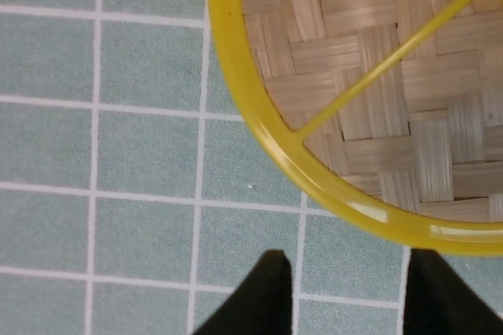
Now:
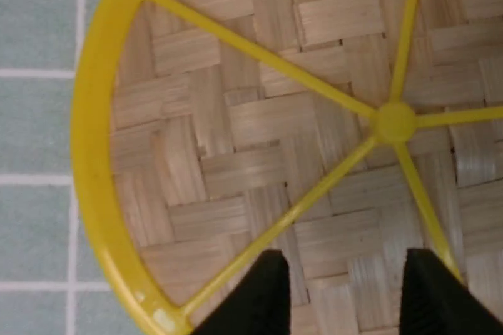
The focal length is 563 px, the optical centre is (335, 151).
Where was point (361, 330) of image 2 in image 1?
[454, 163]
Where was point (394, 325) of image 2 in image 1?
[485, 161]
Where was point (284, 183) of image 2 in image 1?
[395, 23]
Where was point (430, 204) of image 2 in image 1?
out of view
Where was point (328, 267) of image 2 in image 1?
[429, 102]
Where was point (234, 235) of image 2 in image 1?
[347, 69]
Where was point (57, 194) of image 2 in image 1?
[191, 35]
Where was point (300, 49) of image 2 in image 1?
out of view
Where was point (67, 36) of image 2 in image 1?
out of view
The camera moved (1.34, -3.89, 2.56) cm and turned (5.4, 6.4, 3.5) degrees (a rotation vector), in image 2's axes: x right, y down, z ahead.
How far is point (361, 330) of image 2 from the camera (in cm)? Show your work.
In image 1: (454, 163)
Lens distortion: small
Corrected for the turn = (454, 163) rotated by (-5.4, -6.4, -3.5) degrees = (392, 210)
Parallax in y = 210 − 330 = -120 px
Pixels from centre = 210 − 151 = 59 px
Depth = (focal length × move down − pixels from centre × move ahead) / parallax = (563 × (-3.89) − 59 × 2.56) / (-120) = (-2190.07 − 151.04) / (-120) = -2341.11 / (-120) = 19.5 cm
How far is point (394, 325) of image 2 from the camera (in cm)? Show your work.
In image 1: (485, 161)
Lens distortion: small
Corrected for the turn = (485, 161) rotated by (-5.4, -6.4, -3.5) degrees = (422, 206)
Parallax in y = 206 − 325 = -119 px
Pixels from centre = 206 − 151 = 55 px
Depth = (focal length × move down − pixels from centre × move ahead) / parallax = (563 × (-3.89) − 55 × 2.56) / (-119) = (-2190.07 − 140.8) / (-119) = -2330.87 / (-119) = 19.6 cm
